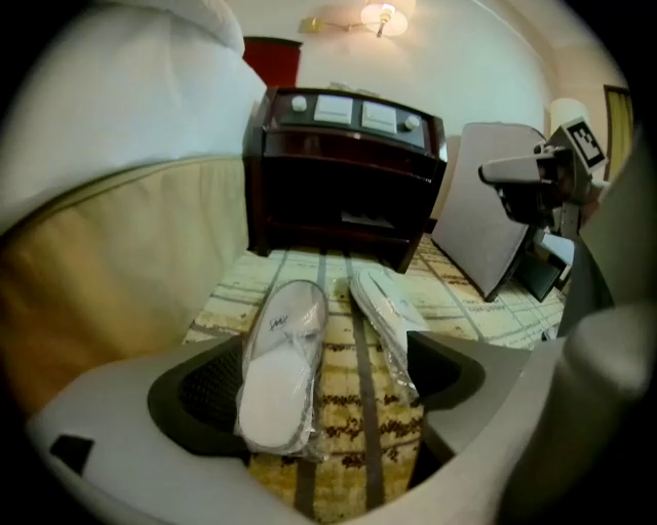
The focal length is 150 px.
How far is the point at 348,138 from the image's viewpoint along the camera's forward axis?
30.9 centimetres

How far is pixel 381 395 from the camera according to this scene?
191mm

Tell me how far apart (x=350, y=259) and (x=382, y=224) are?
0.184 metres

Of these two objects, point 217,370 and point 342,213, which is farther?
point 342,213

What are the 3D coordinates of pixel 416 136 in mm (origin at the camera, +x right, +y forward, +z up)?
(242, 305, 319)

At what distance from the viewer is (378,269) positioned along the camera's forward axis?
0.501m

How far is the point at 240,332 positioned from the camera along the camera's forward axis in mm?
260

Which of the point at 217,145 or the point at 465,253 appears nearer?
the point at 217,145

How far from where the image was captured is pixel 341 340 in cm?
27.6

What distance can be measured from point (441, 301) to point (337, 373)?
1.235ft

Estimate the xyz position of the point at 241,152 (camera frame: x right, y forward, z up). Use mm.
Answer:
(-212, 331, 280)

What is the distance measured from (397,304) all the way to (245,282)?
365 mm

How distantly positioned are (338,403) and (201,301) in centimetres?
32.0

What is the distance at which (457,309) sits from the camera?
0.366 metres

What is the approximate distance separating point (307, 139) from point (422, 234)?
1.338ft

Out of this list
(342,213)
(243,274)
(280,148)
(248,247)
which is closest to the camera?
(280,148)

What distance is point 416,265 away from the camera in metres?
0.559

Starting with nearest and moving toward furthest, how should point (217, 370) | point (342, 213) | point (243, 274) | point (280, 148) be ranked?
point (217, 370)
point (280, 148)
point (243, 274)
point (342, 213)

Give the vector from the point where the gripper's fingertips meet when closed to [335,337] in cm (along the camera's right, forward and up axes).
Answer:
(1.5, 17.1, -9.9)

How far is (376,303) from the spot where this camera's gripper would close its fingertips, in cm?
21.0

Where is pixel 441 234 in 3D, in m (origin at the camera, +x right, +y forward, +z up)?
(0.646, 0.721, 0.136)

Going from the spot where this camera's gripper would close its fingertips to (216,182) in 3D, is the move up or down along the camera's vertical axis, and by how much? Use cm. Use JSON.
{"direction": "up", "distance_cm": 21.4}

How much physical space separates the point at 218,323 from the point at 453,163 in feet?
4.325

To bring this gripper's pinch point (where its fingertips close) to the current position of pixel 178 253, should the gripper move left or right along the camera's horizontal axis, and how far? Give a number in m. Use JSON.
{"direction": "left", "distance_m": 0.244}

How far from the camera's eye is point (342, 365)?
23.4cm

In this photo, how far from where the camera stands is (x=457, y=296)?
41.1cm
